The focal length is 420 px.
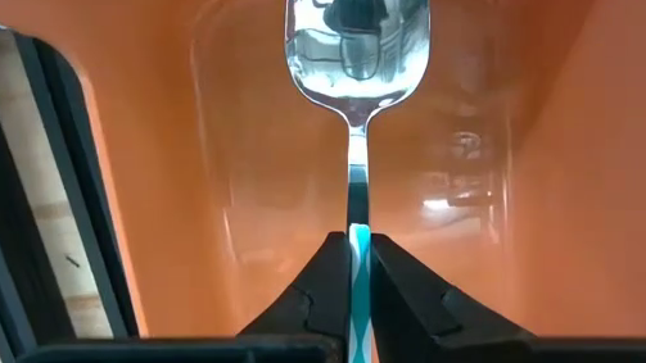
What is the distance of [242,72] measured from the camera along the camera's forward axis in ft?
0.506

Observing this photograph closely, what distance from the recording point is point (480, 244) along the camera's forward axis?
15.9cm

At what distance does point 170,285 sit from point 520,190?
12.6 centimetres

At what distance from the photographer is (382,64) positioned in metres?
0.100

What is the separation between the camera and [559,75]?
121 millimetres

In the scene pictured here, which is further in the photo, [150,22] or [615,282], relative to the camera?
[150,22]

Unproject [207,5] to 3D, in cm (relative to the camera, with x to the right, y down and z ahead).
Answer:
(-4.2, -6.4, 14.9)

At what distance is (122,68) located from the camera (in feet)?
0.387

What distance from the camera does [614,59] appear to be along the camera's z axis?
9.7 centimetres

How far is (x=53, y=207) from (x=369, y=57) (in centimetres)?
15.2

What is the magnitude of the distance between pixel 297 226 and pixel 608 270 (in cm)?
10.3

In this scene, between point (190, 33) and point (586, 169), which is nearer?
point (586, 169)

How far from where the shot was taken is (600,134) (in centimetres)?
10.5

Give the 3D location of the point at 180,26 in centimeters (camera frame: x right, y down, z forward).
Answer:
(-5.0, -5.4, 14.4)

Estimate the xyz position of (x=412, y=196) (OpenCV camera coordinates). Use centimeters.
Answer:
(3.4, 0.6, 15.8)

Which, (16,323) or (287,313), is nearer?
(287,313)

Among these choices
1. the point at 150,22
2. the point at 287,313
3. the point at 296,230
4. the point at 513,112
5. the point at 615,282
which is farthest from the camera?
the point at 296,230

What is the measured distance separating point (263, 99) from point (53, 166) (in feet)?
0.309

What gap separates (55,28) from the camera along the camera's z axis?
9.8 centimetres

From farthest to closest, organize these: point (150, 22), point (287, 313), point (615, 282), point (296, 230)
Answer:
point (296, 230) → point (150, 22) → point (615, 282) → point (287, 313)

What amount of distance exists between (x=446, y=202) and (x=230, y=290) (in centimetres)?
9.4

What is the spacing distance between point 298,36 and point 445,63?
0.067m

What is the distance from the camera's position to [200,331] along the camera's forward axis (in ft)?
0.495
